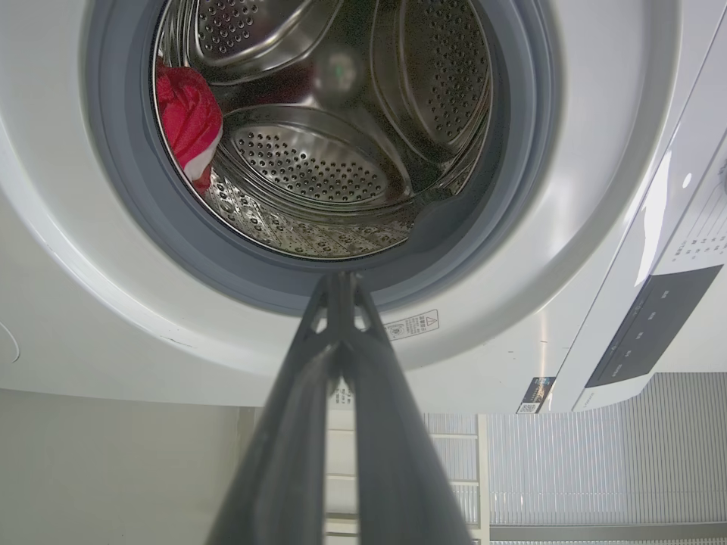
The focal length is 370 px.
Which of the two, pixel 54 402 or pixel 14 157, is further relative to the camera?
pixel 54 402

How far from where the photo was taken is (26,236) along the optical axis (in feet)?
0.989

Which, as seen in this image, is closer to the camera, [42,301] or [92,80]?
[92,80]

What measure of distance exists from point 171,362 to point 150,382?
2.07 inches

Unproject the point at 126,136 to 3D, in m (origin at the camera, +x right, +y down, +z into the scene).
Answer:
(-0.186, -0.107, 0.277)

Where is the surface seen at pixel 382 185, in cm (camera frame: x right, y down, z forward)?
(3.4, -16.8, 71.8)

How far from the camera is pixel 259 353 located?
1.337ft

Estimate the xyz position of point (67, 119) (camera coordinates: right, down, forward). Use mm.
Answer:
(-228, -117, 265)

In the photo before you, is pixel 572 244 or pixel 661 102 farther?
pixel 572 244

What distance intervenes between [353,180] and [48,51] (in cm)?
51.8

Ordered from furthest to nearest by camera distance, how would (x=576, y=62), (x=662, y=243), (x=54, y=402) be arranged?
(x=54, y=402) → (x=662, y=243) → (x=576, y=62)

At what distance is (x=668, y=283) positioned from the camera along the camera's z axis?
34.8cm

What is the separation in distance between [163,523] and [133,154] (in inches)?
42.51

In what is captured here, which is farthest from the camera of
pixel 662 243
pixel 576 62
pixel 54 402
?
pixel 54 402

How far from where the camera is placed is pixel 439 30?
0.552 m

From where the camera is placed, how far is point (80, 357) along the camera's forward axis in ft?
1.293

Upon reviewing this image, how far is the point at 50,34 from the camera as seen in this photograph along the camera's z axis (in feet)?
0.760

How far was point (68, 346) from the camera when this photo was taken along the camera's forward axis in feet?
1.259

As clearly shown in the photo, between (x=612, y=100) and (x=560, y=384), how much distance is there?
0.966 ft

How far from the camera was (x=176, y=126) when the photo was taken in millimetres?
386

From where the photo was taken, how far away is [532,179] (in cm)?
29.1

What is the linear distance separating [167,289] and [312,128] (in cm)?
41.3

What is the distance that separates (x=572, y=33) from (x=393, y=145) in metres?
0.444
